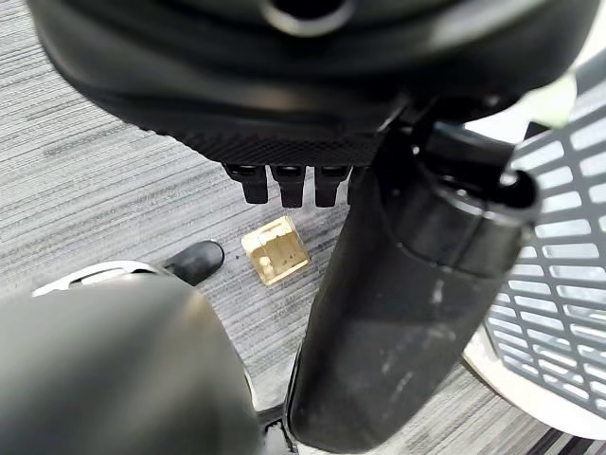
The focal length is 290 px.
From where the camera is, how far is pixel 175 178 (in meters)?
0.556

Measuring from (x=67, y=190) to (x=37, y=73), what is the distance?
0.224 metres

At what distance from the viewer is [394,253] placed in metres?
0.055

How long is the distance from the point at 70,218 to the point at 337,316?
0.626 meters

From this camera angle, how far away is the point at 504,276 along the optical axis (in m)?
0.053

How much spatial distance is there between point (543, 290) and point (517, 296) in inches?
1.01

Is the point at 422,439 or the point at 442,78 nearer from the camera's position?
the point at 442,78

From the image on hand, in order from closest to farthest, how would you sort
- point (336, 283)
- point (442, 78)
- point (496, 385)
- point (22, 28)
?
point (442, 78), point (336, 283), point (496, 385), point (22, 28)

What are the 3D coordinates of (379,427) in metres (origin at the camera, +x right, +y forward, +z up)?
(0.016, 0.076, -0.050)

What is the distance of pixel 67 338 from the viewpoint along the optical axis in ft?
0.372

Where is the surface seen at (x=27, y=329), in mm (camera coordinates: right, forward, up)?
(-118, 115, -37)

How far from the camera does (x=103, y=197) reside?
1.712 ft

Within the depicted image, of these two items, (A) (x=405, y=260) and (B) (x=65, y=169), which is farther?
(B) (x=65, y=169)

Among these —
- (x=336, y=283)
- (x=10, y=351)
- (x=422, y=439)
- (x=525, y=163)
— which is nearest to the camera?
(x=336, y=283)

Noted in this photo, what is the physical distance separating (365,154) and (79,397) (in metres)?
0.123

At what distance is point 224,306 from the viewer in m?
0.562

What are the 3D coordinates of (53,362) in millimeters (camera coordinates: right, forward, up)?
(-96, 103, -45)

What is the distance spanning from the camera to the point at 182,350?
138 millimetres

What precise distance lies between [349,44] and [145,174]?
607 millimetres

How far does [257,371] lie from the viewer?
0.570 meters

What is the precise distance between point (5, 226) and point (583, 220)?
75.1cm

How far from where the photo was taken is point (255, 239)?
0.583m
